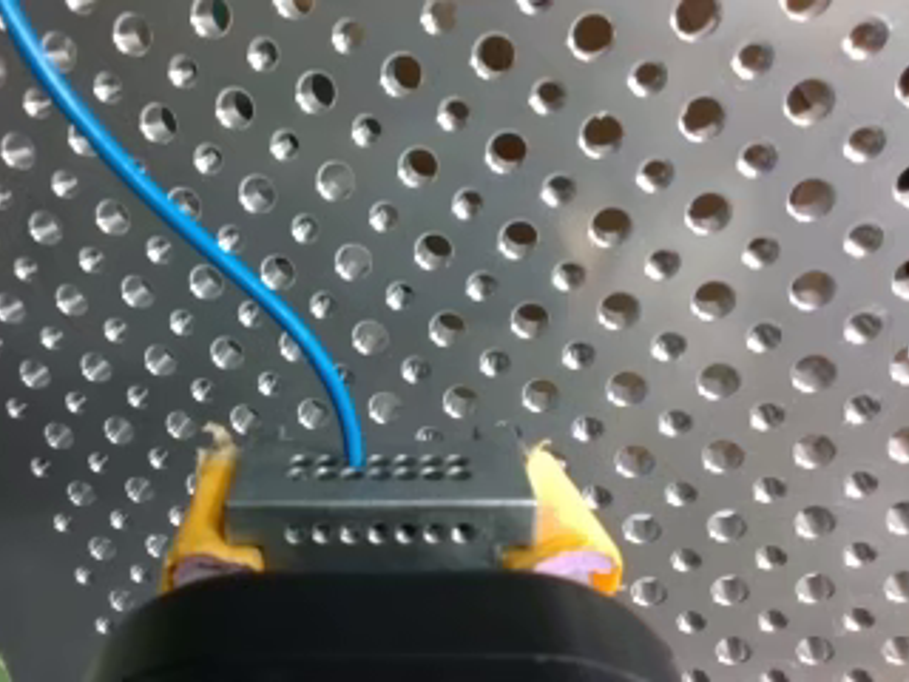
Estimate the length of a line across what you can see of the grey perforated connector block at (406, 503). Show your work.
Physical size ≈ 4.0 cm
Edge pixels: (228, 508), (534, 501)
Size in the image = sqrt((534 - 228)^2 + (508 - 501)^2) = 306 px
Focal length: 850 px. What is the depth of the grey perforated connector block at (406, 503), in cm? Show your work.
Distance from the camera = focal length * physical size / size in the image = 850 * 4.0 / 306 = 11.1 cm
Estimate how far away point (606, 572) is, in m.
0.12
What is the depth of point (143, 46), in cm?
19.8
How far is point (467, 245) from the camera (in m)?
0.20
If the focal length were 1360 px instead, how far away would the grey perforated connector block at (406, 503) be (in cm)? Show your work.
Distance from the camera = focal length * physical size / size in the image = 1360 * 4.0 / 306 = 17.8 cm
